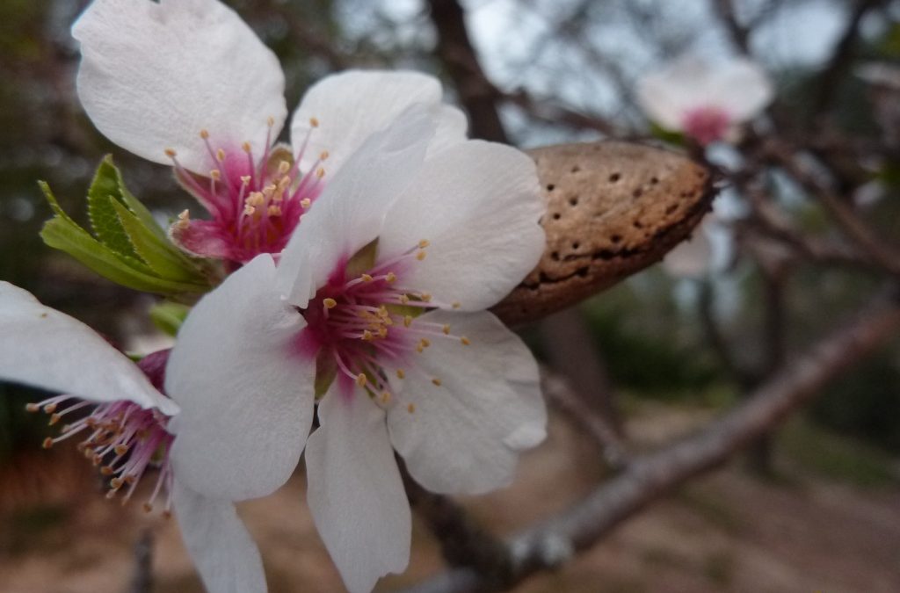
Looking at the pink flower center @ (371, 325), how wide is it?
about 1.6 centimeters

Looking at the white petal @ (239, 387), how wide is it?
about 1.3 centimeters

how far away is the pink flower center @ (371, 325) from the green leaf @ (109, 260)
about 2.6 centimeters

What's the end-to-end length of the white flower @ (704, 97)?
about 3.4 centimeters

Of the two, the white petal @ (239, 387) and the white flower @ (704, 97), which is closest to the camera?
the white petal

